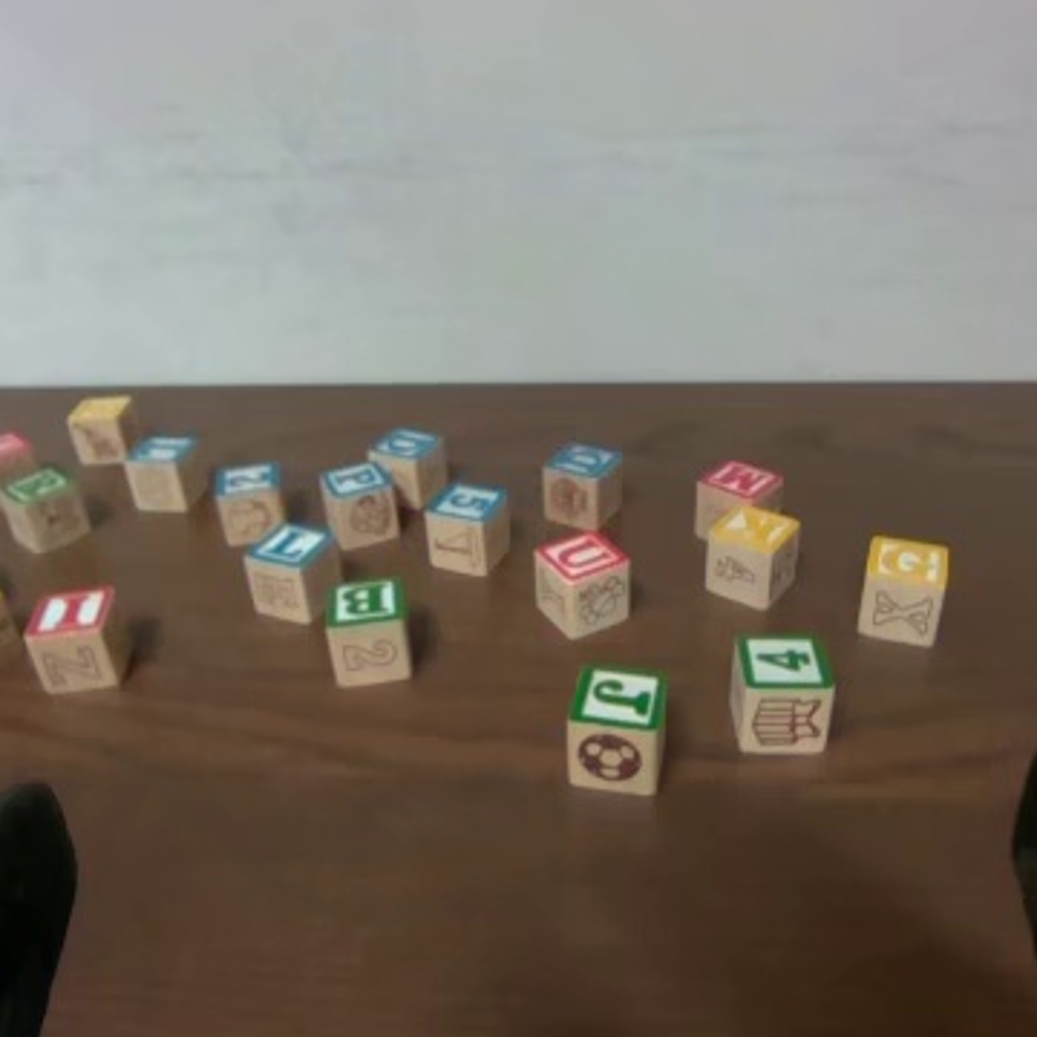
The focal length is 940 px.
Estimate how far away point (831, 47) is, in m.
0.510
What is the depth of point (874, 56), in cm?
51.0
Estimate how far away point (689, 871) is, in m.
0.293
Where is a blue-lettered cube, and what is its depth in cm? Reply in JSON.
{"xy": [292, 554], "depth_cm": 40.5}
